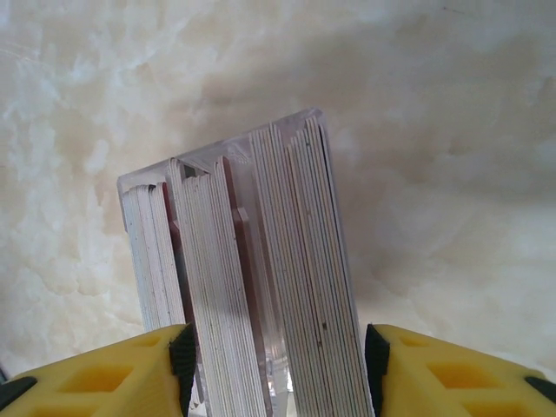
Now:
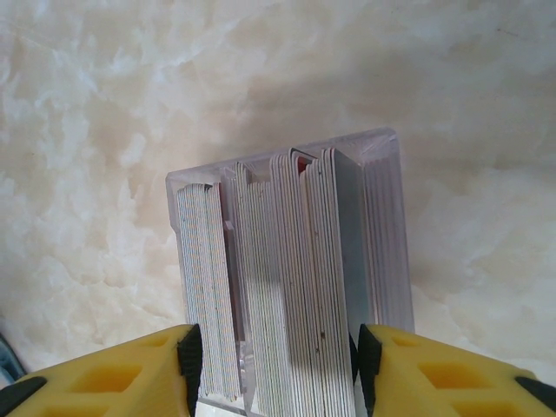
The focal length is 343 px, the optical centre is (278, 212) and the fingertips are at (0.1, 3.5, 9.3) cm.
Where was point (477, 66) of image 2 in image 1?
[425, 48]
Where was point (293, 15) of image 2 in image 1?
[241, 8]
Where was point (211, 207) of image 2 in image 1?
[156, 207]
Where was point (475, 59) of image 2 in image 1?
[423, 41]
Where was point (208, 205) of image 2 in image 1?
[152, 206]
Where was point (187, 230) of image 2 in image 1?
[134, 233]
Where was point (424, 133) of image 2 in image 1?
[376, 121]
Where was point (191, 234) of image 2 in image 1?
[139, 237]
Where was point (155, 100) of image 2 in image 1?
[114, 105]
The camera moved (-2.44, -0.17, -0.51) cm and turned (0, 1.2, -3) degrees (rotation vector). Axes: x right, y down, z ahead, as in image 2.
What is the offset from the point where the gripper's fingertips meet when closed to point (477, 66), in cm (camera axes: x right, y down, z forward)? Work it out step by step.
Match in image 1: (425, 48)
Lens distortion: small
Without the rotation = (425, 48) rotated by (0, -1.2, 3) degrees = (425, 57)
Disparity in x = 425 - 477 = -52 px
Pixels from centre = 425 - 278 = 147 px
Depth = (focal length * move right - pixels from centre * move ahead) / disparity = (343 * (-2.44) - 147 * (-0.51)) / (-52) = (-836.92 - (-74.97)) / (-52) = -761.95 / (-52) = 14.7 cm
Right of the camera ≈ 8.7 cm
Down from the camera ≈ -6.3 cm
From the fingertips = (right, down, depth) - fingertips = (8.7, -6.3, 14.7) - (0.1, 3.5, 9.3) = (8.6, -9.8, 5.4) cm
If I closed now, would that point be between the fingertips? no
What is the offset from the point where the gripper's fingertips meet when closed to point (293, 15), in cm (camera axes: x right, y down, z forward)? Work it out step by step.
Match in image 1: (241, 8)
Lens distortion: small
Without the rotation = (241, 8) rotated by (0, -1.2, 3) degrees = (244, 6)
Disparity in x = 244 - 293 = -49 px
Pixels from centre = 244 - 278 = -34 px
Depth = (focal length * move right - pixels from centre * move ahead) / disparity = (343 * (-2.44) - (-34) * (-0.51)) / (-49) = (-836.92 - 17.34) / (-49) = -854.26 / (-49) = 17.4 cm
Right of the camera = (x - centre x) * depth / focal length = (293 - 278) * 17.4 / 343 = 0.8 cm
Down from the camera = (y - centre y) * depth / focal length = (15 - 212) * 17.4 / 343 = -10.0 cm
From the fingertips = (right, down, depth) - fingertips = (0.8, -10.0, 17.4) - (0.1, 3.5, 9.3) = (0.7, -13.5, 8.1) cm
If I closed now, would that point be between the fingertips? no
